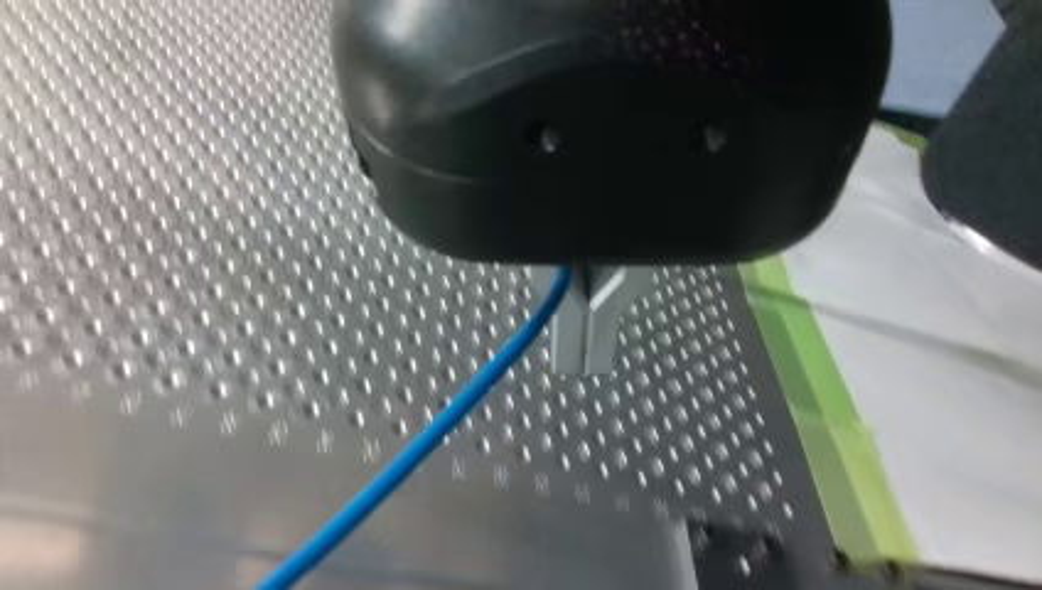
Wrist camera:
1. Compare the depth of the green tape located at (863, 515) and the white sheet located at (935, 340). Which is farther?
the white sheet
